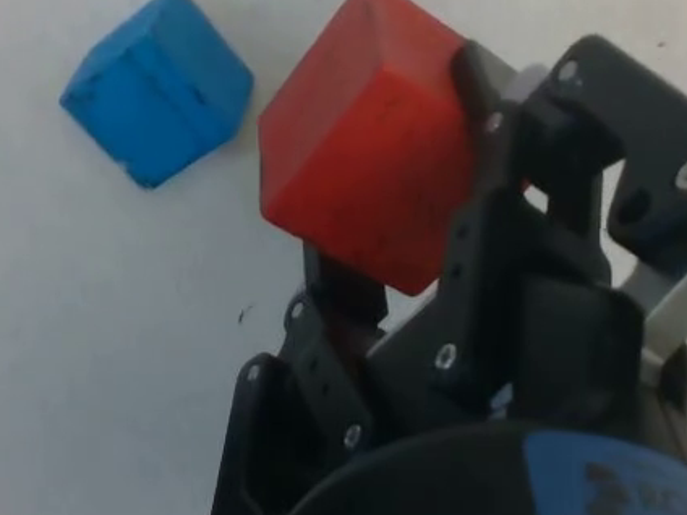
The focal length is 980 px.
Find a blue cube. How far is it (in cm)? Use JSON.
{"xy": [157, 85], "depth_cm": 36.5}
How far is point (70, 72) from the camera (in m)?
0.421
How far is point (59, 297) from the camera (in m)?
0.499
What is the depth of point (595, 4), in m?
0.381
